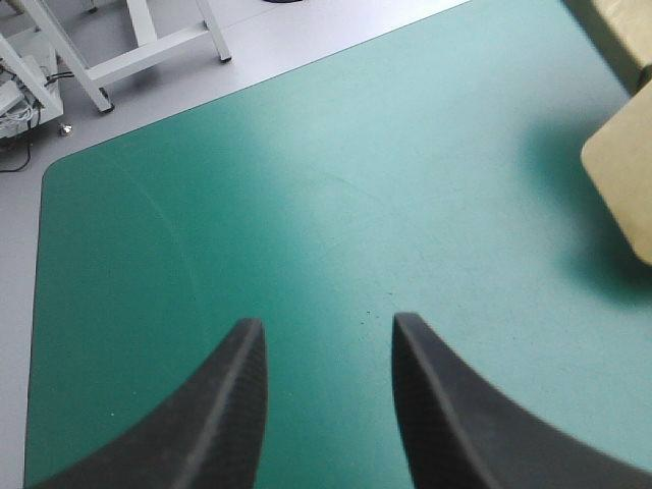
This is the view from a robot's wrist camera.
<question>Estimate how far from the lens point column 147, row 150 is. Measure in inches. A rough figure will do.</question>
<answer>Maybe 29 inches.</answer>
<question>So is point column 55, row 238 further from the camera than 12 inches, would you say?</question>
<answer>Yep</answer>
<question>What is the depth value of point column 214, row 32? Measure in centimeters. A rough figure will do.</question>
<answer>Depth: 232 centimeters.</answer>
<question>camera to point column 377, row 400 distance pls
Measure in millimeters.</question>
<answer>457 millimeters or so.</answer>
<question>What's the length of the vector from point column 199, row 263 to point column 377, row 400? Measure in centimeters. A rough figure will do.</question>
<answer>Approximately 26 centimeters.</answer>
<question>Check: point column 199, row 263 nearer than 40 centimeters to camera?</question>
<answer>Nope</answer>
